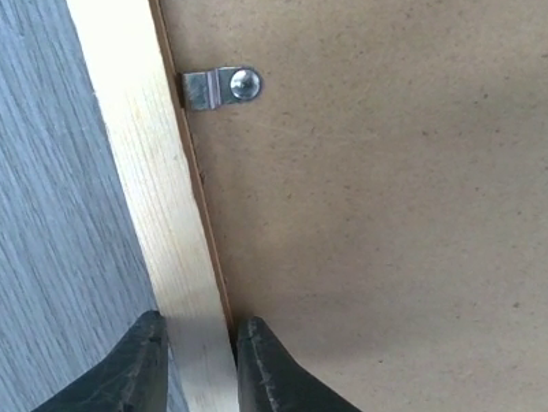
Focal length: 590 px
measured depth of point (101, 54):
11.9 centimeters
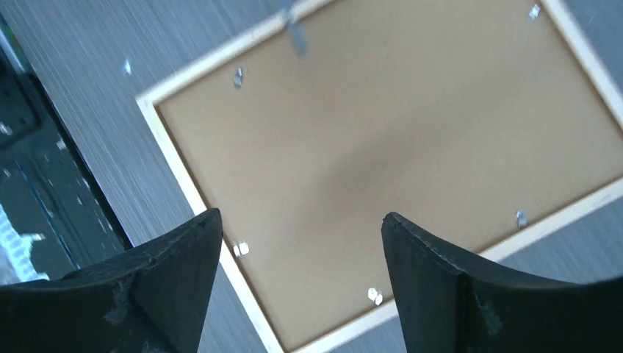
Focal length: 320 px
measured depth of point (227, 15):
36.2 centimeters
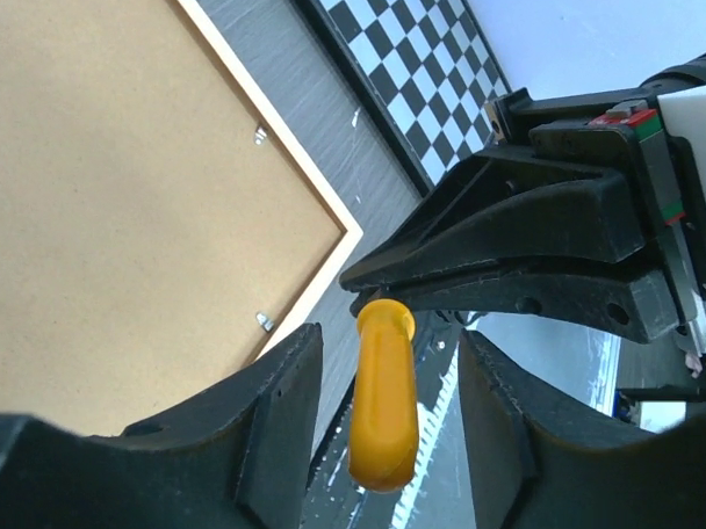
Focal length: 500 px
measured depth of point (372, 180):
52.4 centimeters
